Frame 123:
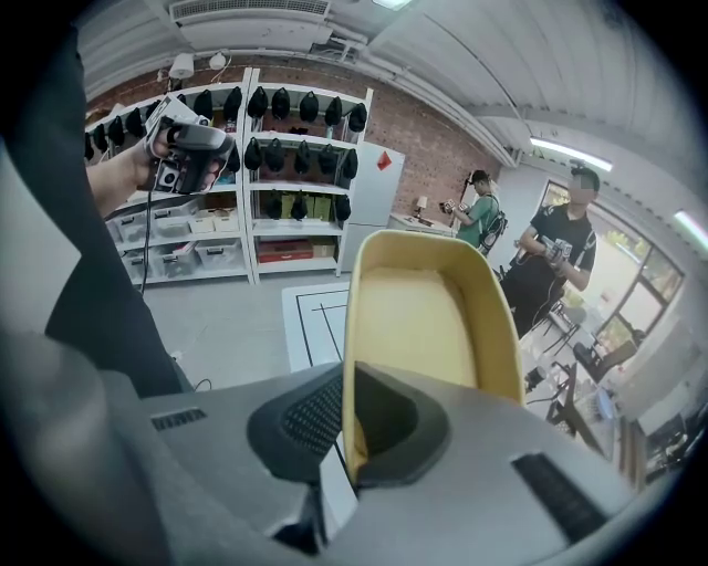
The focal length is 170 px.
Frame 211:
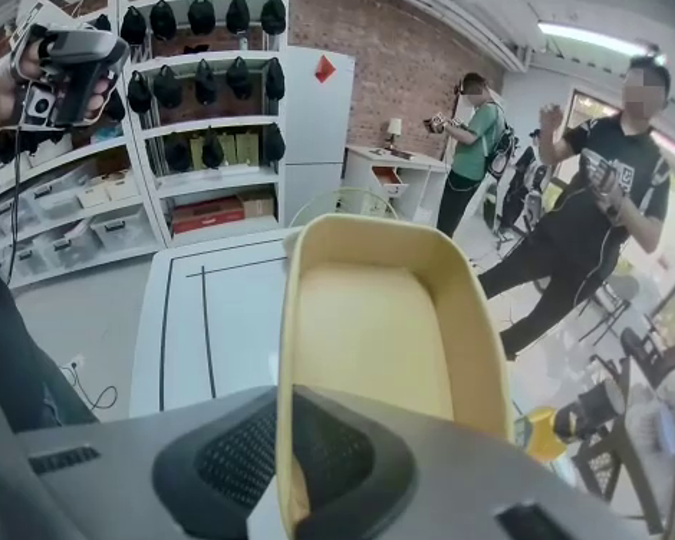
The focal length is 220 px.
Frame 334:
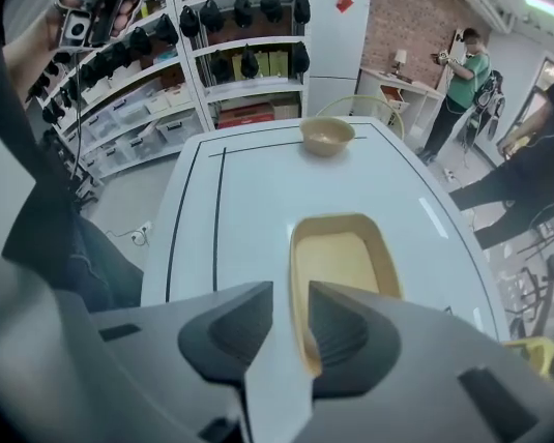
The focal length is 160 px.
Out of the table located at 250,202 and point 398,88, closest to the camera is the table located at 250,202.
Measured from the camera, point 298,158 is 1.0 ft away.
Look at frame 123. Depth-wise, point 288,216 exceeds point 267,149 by 2.0 ft.
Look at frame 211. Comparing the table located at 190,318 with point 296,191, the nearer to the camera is the table located at 190,318.
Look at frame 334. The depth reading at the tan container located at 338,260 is 0.6 ft.
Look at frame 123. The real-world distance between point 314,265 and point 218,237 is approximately 3.4 ft.
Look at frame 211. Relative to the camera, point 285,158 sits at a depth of 4.8 ft.
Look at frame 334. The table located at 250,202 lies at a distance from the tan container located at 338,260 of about 0.5 ft.
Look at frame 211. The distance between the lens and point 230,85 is 3.1 ft.
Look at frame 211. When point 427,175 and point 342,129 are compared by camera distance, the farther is point 427,175.
